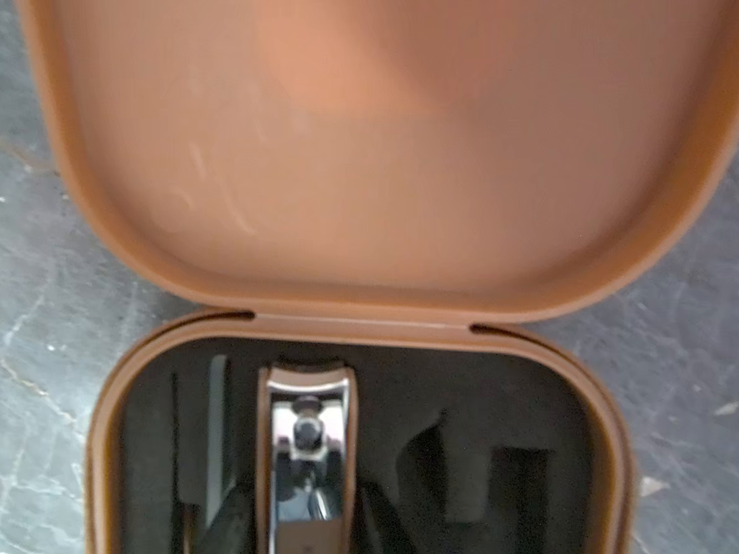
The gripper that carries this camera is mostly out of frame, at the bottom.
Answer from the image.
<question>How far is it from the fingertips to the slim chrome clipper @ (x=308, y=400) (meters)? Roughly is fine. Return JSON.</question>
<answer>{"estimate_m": 0.03}</answer>
